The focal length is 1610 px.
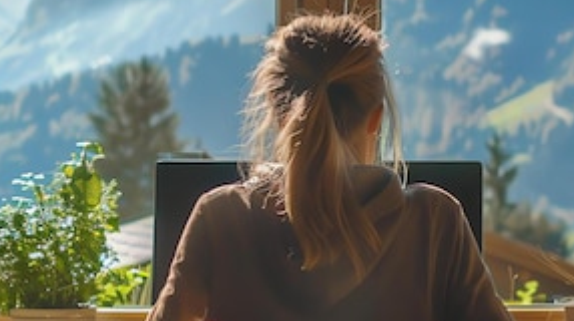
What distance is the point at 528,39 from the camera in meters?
3.39

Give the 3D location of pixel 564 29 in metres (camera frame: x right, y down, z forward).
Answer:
(0.59, -0.28, 3.39)

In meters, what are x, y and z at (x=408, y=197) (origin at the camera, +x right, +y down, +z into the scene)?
(0.17, 0.05, 2.22)

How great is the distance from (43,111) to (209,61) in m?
0.37

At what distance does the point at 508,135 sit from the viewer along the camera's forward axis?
338 centimetres

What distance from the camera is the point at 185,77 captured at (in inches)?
135

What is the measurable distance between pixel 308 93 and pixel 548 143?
1.23 m

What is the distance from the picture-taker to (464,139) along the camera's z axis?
3390 mm

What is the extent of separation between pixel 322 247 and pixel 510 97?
1.34 m

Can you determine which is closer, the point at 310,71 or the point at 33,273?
the point at 310,71

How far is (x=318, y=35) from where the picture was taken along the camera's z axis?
228 cm

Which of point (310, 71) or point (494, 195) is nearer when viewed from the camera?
point (310, 71)

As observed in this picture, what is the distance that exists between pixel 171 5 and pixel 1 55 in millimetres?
384

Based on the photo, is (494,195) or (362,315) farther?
(494,195)

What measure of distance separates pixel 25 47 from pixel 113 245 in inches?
18.7

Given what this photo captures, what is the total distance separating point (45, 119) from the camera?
345 centimetres

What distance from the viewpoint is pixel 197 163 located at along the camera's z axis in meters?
3.07

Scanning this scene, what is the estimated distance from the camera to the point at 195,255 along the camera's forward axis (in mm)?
2235

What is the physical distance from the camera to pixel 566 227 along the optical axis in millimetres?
3356

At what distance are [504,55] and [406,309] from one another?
133cm

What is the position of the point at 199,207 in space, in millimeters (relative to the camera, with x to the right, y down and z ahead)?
(-122, 66, 2254)
